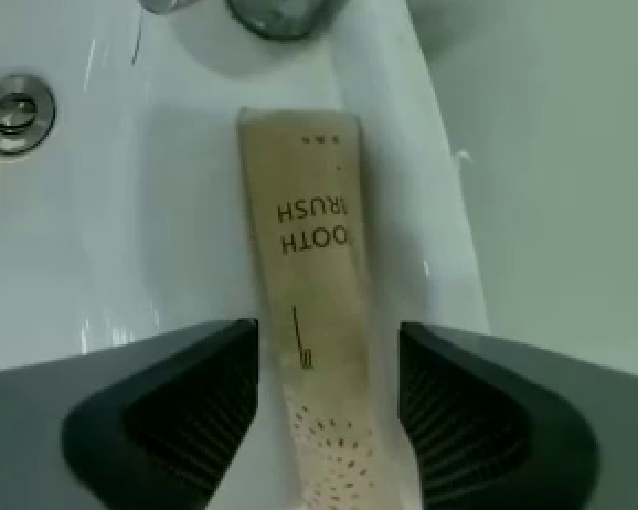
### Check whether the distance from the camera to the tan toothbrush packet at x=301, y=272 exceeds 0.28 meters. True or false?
False

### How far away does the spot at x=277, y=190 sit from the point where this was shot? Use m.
Roughly 0.119 meters from the viewpoint.

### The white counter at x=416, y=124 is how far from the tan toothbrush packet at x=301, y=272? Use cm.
It's about 7.7 centimeters.

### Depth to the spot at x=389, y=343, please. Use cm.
That's 12.1 centimeters.

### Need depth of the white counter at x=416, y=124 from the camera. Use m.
The white counter at x=416, y=124 sits about 0.129 meters away.

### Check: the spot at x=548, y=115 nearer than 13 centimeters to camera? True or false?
False

